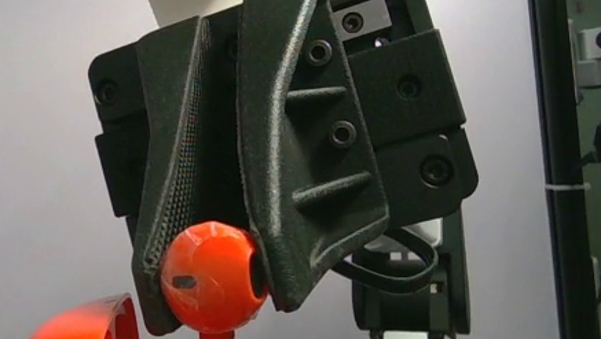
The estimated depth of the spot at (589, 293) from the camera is 74 cm.
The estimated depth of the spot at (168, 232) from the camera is 10 cm.
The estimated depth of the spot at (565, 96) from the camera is 74 cm.
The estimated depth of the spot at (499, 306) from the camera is 77 cm.
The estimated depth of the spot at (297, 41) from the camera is 13 cm.
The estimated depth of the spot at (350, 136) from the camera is 14 cm.
